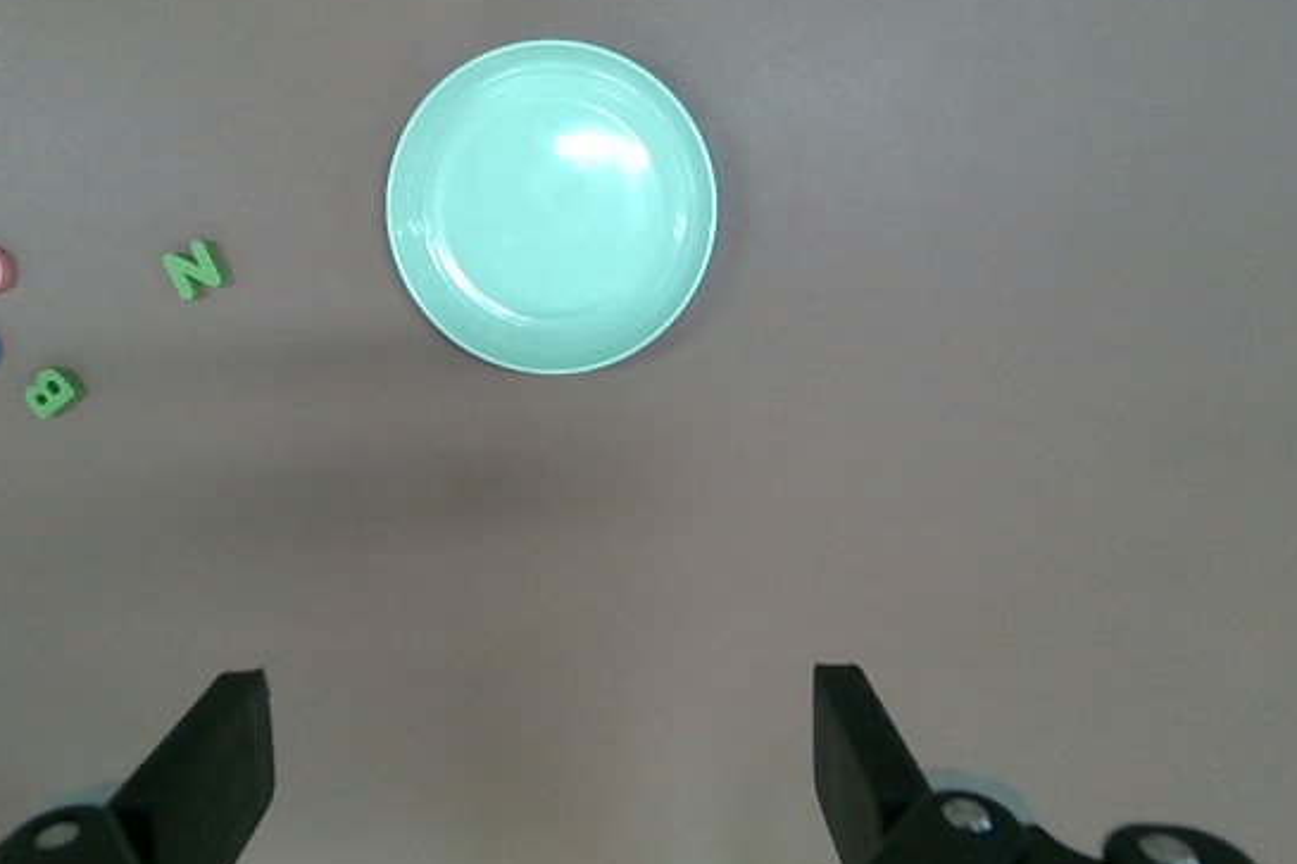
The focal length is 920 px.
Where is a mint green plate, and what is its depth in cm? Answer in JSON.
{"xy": [553, 208], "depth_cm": 57.1}
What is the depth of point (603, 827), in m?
0.646
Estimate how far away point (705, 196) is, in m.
0.552
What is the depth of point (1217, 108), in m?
0.554
